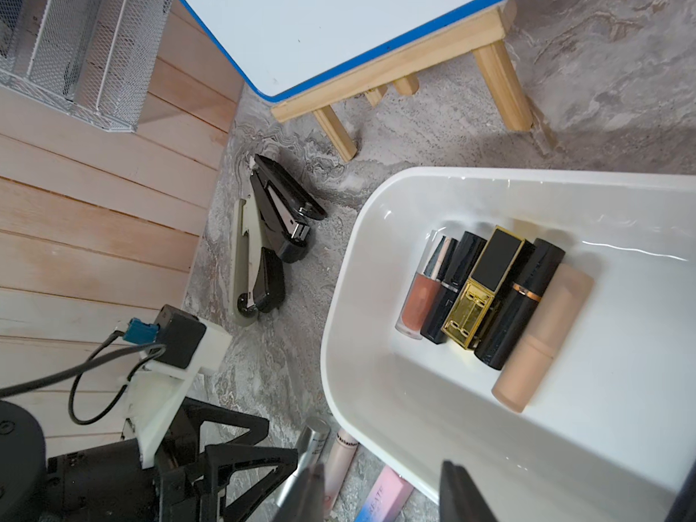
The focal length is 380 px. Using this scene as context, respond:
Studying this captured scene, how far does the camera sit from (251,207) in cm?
49.0

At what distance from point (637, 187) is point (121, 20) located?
598mm

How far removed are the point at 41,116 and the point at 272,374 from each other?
47.2cm

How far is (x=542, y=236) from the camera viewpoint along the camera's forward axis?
23.0 centimetres

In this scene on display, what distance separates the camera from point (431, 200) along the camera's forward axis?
0.850ft

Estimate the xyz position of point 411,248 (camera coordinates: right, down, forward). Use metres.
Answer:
(0.049, -0.009, 0.287)

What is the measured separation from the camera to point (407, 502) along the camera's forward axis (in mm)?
271

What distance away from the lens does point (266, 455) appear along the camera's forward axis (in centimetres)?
28.2

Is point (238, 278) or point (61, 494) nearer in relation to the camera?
point (61, 494)

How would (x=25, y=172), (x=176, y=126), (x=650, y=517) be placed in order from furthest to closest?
(x=176, y=126) > (x=25, y=172) > (x=650, y=517)

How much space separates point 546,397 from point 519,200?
11.1 cm

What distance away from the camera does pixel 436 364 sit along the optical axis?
0.277 metres

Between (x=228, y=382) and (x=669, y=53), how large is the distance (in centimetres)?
51.0

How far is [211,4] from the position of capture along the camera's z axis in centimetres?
31.5

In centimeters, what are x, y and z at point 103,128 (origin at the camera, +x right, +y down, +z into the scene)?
(-34.9, -17.7, 59.7)

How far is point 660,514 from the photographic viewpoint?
6.56 inches

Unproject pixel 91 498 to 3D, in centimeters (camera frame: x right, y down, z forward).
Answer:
(-14.4, 12.6, 23.0)

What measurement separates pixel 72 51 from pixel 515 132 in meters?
0.559

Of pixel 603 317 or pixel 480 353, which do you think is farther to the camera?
pixel 480 353

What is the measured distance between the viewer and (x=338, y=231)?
0.396 meters

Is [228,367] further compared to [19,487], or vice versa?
[228,367]

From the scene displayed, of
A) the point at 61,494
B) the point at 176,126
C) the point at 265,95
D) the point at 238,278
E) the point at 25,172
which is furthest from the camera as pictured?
the point at 176,126

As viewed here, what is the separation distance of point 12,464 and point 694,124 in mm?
362
